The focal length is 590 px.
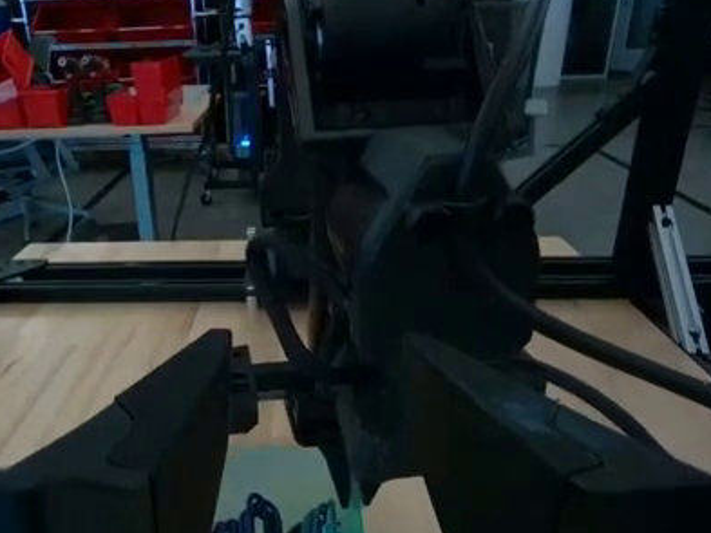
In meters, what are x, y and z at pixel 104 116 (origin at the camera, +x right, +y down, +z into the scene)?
(-0.917, -0.549, 2.027)

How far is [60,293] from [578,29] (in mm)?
5367

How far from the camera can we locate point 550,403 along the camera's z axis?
80 millimetres

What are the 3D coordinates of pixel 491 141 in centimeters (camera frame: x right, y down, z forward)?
(4.0, -3.8, 18.4)

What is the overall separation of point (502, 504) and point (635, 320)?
2.093 feet

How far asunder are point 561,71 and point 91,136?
4.351 metres

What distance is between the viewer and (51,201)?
3146 mm

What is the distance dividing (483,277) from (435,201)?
0.093 feet

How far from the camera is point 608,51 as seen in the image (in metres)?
5.211

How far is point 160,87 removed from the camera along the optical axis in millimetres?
1988

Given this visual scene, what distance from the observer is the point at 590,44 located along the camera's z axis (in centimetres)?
517.9

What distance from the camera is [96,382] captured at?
509 millimetres

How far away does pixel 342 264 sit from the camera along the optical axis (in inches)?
7.87

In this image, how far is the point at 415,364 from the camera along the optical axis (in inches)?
3.97

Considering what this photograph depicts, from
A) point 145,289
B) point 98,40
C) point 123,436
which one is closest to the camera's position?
point 123,436

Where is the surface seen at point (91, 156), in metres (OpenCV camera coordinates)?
(-1.975, -0.827, 4.150)

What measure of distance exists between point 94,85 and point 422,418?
224.2 cm

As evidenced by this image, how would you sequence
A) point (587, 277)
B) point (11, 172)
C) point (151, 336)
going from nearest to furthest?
point (151, 336) < point (587, 277) < point (11, 172)

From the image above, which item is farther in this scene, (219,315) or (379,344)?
(219,315)

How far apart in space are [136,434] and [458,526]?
0.049 meters

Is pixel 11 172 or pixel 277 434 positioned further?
pixel 11 172

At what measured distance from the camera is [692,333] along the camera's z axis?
610mm

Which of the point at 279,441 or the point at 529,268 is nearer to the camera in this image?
the point at 529,268
